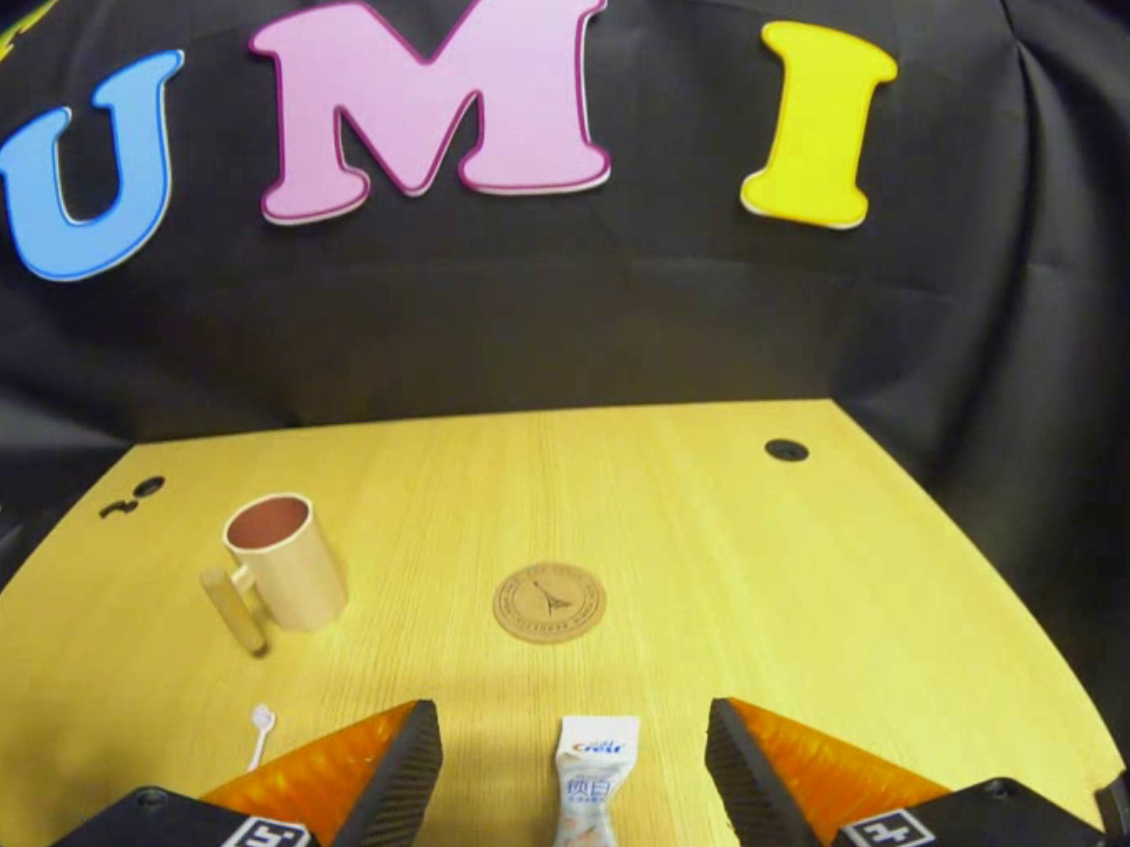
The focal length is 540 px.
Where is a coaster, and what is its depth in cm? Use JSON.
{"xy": [550, 601], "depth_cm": 42.4}
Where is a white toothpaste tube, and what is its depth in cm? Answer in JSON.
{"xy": [586, 817], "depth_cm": 23.8}
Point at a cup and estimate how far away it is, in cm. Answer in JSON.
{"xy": [287, 564], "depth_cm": 34.7}
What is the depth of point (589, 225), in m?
0.52
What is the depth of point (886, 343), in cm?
63.8
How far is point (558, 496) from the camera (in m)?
0.55
